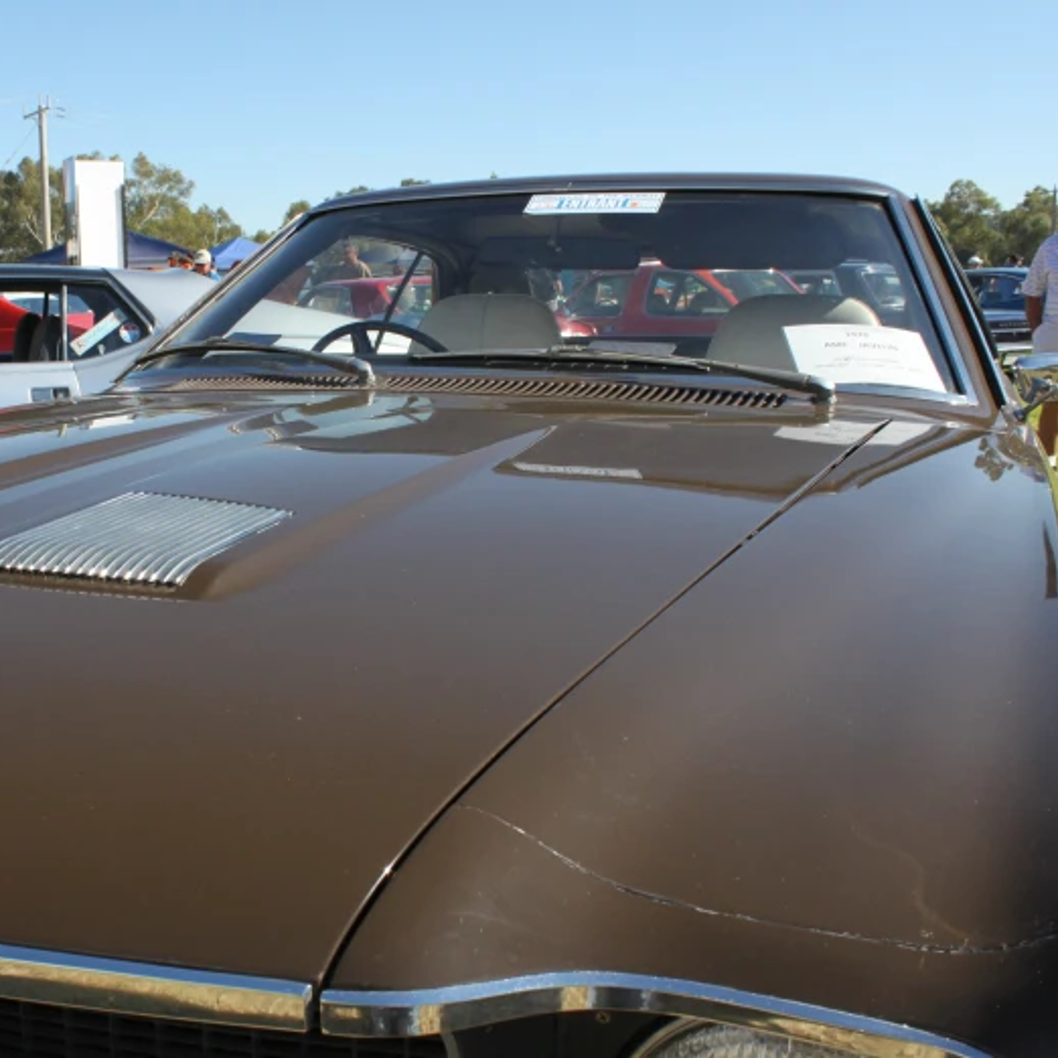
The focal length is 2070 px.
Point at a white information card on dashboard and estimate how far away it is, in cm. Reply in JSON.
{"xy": [864, 355], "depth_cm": 343.5}
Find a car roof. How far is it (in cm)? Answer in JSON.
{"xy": [623, 185], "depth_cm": 377.1}
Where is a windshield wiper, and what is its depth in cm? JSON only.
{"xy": [643, 357], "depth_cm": 346.6}
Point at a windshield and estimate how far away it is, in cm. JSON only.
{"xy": [596, 282], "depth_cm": 414.1}
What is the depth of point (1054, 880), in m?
2.034
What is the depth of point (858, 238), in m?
3.610
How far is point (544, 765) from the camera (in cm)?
215.2
